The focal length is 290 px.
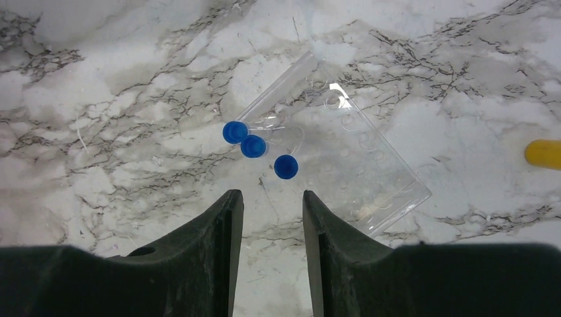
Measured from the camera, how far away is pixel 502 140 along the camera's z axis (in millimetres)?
219

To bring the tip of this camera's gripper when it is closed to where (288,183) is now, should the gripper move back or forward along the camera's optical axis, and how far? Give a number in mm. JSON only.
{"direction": "forward", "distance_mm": 98}

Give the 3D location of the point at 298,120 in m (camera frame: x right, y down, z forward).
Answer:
(0.013, -0.033, 0.240)

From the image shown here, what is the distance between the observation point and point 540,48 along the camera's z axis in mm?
208

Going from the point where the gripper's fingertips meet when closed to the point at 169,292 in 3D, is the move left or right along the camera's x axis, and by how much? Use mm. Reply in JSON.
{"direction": "left", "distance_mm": 16}

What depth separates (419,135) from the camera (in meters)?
0.23

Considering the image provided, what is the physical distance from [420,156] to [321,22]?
0.13 meters

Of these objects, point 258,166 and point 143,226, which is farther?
point 143,226

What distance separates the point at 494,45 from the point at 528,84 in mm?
38

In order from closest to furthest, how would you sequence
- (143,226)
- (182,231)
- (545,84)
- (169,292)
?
(169,292) → (182,231) → (545,84) → (143,226)

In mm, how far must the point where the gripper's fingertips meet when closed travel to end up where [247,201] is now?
110

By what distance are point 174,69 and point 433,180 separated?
237 mm

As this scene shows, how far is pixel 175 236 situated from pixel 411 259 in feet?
0.24

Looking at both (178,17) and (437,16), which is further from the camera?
(178,17)

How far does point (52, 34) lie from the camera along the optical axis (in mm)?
264

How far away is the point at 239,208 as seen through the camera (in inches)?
5.33

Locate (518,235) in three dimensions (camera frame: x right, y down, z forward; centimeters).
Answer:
(18.8, 6.0, 22.4)

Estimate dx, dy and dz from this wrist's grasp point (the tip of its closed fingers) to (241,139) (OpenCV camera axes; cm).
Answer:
(-1.8, -3.0, 1.0)

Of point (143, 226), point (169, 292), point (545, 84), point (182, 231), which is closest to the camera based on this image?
point (169, 292)

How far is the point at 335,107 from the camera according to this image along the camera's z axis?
0.768ft

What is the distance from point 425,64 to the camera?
8.68 inches

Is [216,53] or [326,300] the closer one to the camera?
[326,300]

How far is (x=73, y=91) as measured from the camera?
0.27 metres

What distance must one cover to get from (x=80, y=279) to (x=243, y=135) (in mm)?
127

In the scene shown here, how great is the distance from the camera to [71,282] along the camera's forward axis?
0.111 feet

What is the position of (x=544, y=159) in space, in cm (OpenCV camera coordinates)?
(18.8, -0.1, 20.2)

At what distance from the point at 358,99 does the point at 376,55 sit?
0.120 ft
